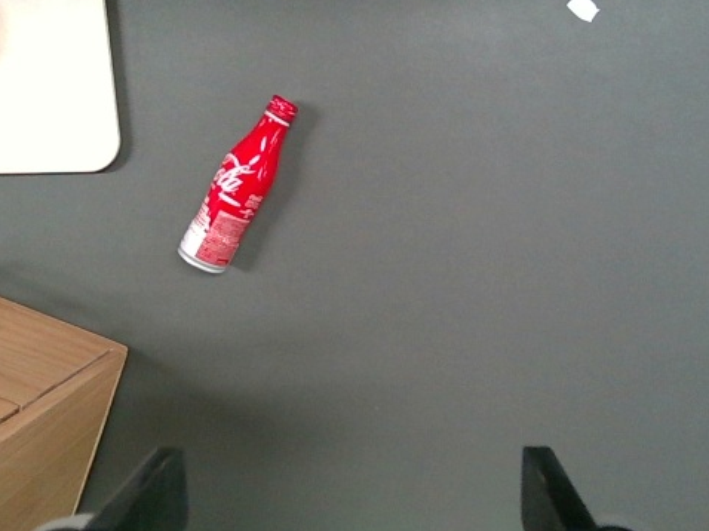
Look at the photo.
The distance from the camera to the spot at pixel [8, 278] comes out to 64.1 cm.
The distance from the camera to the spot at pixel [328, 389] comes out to 64.3 cm.
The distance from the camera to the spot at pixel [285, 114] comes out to 55.8 cm.
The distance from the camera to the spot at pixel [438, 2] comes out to 55.8 cm.
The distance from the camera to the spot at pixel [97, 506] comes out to 68.9 cm.
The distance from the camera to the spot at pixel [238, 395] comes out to 65.1 cm.
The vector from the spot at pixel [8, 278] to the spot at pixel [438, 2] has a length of 54.3 cm.
